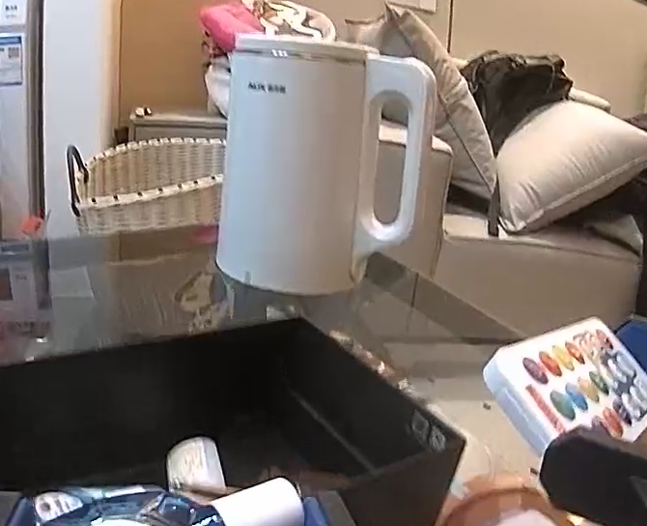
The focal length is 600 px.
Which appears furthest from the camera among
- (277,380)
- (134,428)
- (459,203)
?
(459,203)

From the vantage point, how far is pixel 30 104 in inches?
44.34

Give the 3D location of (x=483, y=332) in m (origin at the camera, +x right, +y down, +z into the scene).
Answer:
(0.148, 0.058, 0.529)

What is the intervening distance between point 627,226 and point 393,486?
4.757 ft

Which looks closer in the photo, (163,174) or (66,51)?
(66,51)

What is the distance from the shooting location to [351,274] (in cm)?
55.6

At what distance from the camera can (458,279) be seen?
1.247m

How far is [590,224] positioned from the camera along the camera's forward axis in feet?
4.687

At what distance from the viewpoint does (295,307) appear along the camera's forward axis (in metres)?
0.508

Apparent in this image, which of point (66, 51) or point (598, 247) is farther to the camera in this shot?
point (598, 247)

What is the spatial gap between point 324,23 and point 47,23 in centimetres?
76.1

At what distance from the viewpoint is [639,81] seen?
2.055 meters

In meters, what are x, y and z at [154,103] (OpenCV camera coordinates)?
(-0.485, -0.488, 1.692)

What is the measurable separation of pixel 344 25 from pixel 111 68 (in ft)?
2.240

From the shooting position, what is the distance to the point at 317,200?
20.33 inches

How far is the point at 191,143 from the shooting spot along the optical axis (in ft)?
4.398

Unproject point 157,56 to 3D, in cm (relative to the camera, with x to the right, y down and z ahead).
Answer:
(-46.1, -62.8, 165.6)

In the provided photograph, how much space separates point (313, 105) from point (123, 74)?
1.363m

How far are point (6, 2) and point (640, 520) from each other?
130.4 cm

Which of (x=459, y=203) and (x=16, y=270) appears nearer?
(x=16, y=270)

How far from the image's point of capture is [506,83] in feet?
4.803

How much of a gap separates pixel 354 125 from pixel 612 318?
1.172m

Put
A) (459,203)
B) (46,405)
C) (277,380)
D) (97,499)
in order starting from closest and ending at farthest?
(97,499), (46,405), (277,380), (459,203)
